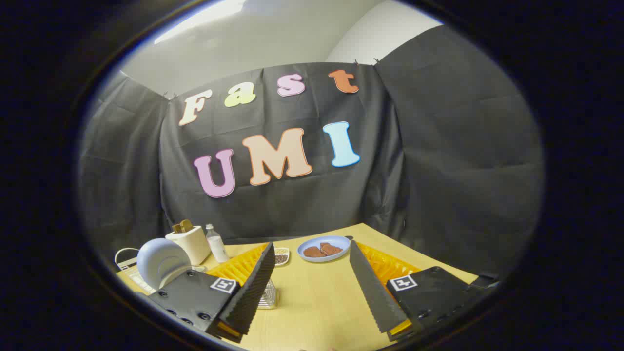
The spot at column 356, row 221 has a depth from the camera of 84.1 centimeters.
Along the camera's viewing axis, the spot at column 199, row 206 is 81.5 centimeters out.
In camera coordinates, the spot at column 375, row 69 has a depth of 87.1 centimeters.
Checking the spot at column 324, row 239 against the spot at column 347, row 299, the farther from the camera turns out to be the spot at column 324, row 239.
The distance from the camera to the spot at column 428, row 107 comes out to 61.3 centimeters.
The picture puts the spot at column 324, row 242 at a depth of 59.9 centimeters.
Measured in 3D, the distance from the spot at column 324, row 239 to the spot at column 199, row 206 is 81.6 centimeters.
